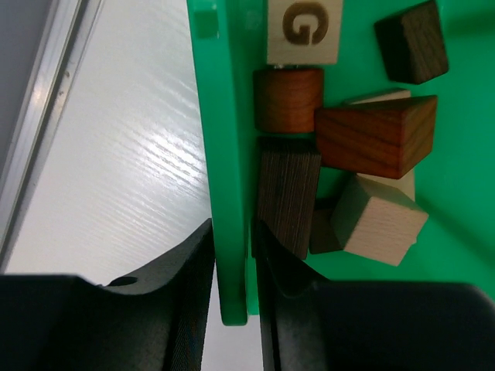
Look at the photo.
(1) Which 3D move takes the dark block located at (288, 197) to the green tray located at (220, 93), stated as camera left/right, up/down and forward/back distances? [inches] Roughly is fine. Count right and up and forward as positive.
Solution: [-1, 1, -3]
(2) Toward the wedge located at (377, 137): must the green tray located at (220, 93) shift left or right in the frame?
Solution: right
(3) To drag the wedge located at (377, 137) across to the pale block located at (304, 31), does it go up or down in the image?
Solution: up
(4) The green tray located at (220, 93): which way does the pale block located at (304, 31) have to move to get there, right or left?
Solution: left
